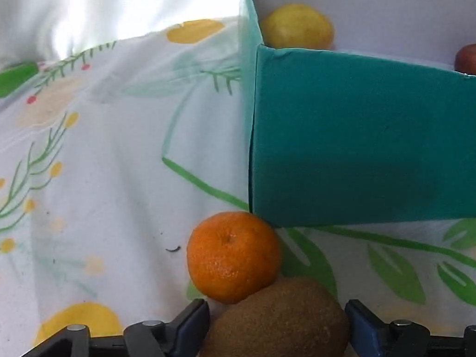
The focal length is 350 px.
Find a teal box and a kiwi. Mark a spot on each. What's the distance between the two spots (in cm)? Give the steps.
Teal box: pixel (370, 129), depth: about 13.0 cm
Kiwi: pixel (277, 344), depth: about 11.2 cm
Difference in the image plane: about 8.6 cm
Depth difference = 13.0 - 11.2 = 1.8 cm
Total distance = sqrt(difference in the image plane^2 + depth difference^2) = sqrt(8.6^2 + 1.8^2) = 8.8 cm
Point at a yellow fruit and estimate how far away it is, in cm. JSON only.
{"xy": [293, 25], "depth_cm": 23.6}
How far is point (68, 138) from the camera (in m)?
0.214
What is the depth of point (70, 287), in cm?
15.9
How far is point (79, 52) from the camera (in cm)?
28.6
